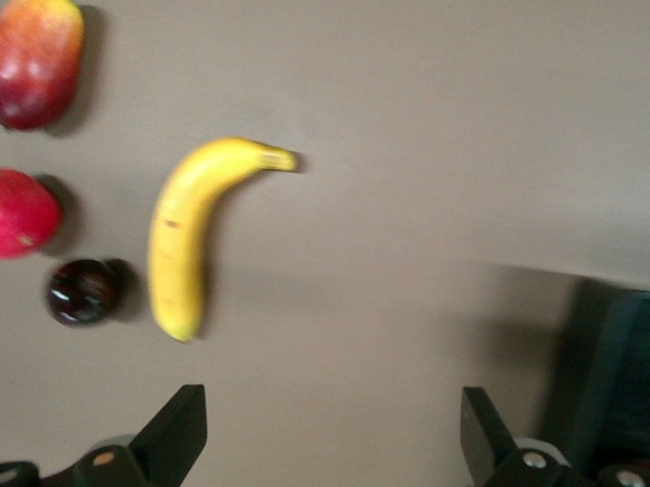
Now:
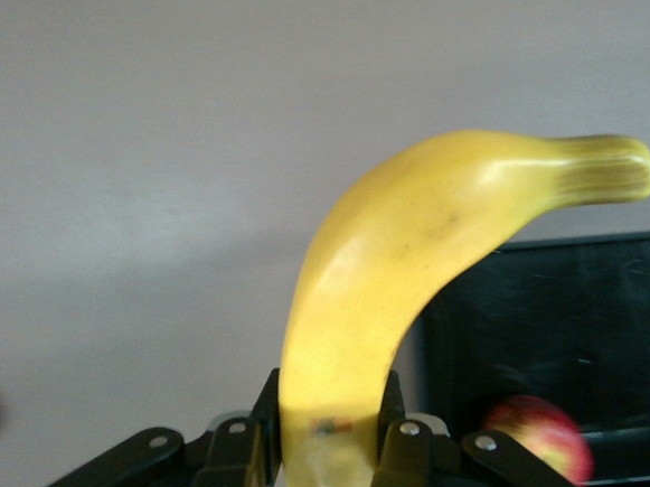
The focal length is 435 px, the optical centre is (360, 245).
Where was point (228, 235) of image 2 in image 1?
[401, 200]
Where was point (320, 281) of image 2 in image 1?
moved
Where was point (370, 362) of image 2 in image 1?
moved
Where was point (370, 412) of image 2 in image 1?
moved
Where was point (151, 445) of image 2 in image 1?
on the gripper
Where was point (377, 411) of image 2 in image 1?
moved
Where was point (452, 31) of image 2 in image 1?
out of view
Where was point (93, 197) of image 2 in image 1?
[281, 125]
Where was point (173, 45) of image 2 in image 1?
out of view
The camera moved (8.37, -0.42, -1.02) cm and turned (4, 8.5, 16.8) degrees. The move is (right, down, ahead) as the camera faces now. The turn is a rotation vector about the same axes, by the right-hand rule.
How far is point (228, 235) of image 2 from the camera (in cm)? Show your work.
In image 1: (401, 200)
Lens distortion: small
With the camera's turn undone = (401, 200) rotated by (-4, -8.5, -16.8) degrees = (327, 230)
Parallax in x = 327 - 228 = 99 px
Pixels from centre = 327 - 360 = -33 px
Depth = (focal length · move right - pixels from centre · move ahead) / parallax = (435 · 8.37 - (-33) · (-1.02)) / 99 = (3640.95 - 33.66) / 99 = 3607.29 / 99 = 36.4 cm
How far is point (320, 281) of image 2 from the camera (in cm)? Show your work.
In image 1: it moved, so can't triangulate
Estimated depth ≈ 11.3 cm
